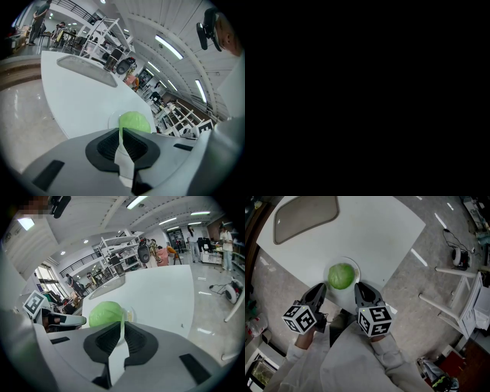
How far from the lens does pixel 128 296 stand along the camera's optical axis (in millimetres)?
253

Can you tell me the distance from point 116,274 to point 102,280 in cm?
200.0

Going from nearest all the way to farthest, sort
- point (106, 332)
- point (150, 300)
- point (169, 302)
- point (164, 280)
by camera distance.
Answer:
point (106, 332) → point (169, 302) → point (150, 300) → point (164, 280)

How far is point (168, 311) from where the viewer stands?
0.374 ft

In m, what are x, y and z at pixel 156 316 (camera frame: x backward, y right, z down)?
(-0.122, 0.084, 0.056)

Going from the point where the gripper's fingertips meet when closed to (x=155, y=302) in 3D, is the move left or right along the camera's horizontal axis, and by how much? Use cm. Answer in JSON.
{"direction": "right", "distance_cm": 10.7}

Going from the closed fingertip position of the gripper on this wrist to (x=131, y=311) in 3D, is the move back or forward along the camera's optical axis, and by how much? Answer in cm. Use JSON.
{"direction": "forward", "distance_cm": 6.4}

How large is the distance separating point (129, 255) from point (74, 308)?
3.28 metres

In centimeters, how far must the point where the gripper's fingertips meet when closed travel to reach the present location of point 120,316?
2.8

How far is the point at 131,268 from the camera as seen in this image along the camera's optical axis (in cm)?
256.6

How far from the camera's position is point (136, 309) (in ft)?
0.56

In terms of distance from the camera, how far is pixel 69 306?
5.819 ft

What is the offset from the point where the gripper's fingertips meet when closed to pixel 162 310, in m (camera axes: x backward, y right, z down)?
(-0.019, 0.108, -0.008)

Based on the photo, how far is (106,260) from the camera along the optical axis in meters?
2.22

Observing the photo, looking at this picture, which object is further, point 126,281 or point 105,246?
point 105,246

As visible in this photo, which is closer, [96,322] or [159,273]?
[96,322]

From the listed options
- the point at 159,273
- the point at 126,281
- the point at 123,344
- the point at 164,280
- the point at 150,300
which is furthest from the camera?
the point at 126,281

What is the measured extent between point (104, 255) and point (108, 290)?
2.22 meters

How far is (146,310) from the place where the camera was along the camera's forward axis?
151 millimetres

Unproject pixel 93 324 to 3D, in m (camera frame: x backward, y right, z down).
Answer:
(-0.115, -0.066, 0.072)

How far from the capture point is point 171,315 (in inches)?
4.06

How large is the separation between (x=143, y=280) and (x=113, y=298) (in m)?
0.19

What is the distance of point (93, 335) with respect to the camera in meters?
0.06

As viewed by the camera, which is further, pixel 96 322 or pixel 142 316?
pixel 142 316

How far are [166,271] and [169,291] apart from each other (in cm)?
20.0

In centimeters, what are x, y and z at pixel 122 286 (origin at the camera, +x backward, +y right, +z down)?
(-37.1, 0.2, -4.0)

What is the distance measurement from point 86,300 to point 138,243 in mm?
3187
